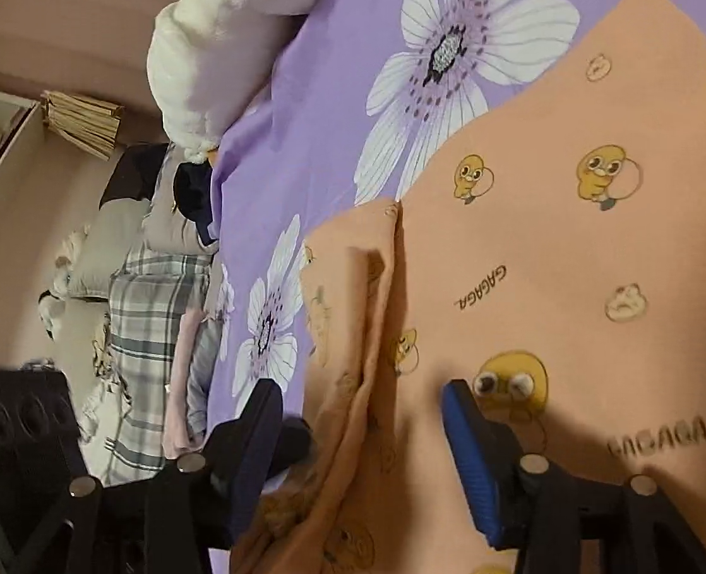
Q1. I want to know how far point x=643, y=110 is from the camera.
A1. 0.092 meters

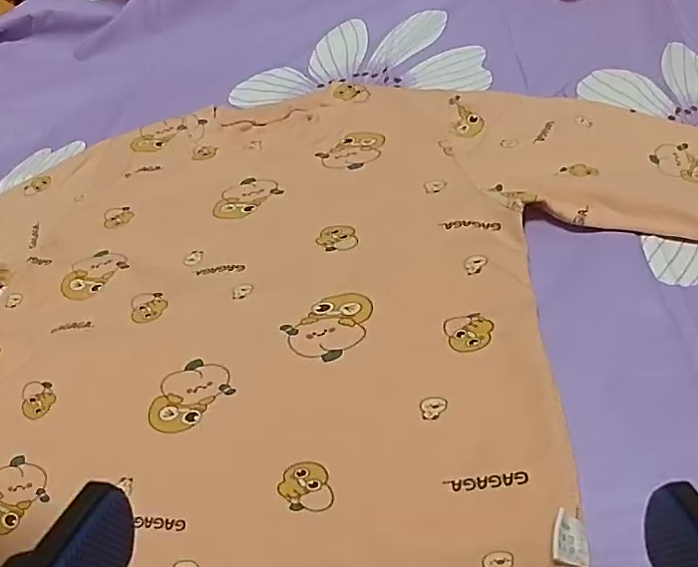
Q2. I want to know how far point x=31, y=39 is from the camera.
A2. 0.632 meters

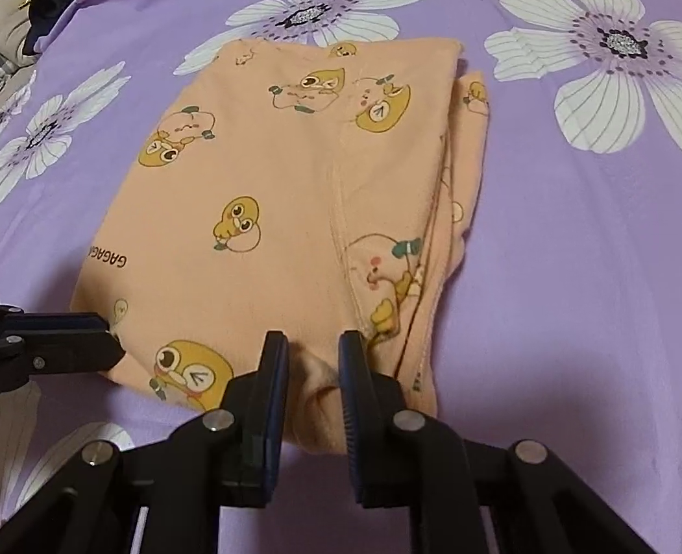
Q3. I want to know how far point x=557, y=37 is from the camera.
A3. 0.221 meters

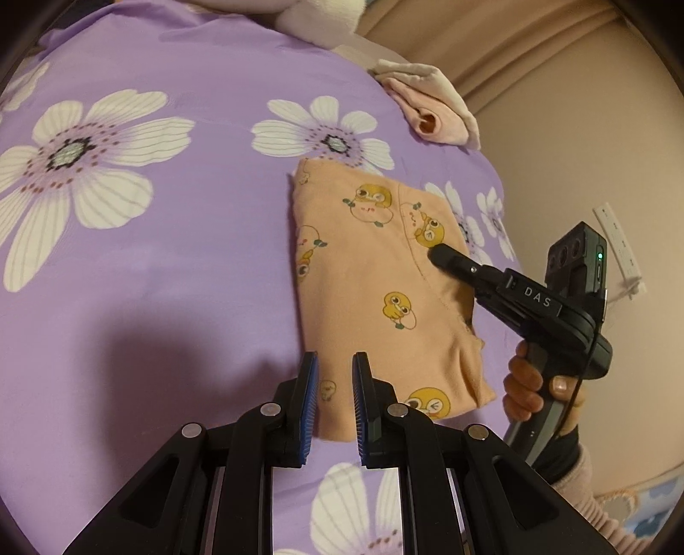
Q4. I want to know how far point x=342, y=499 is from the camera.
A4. 0.147 meters

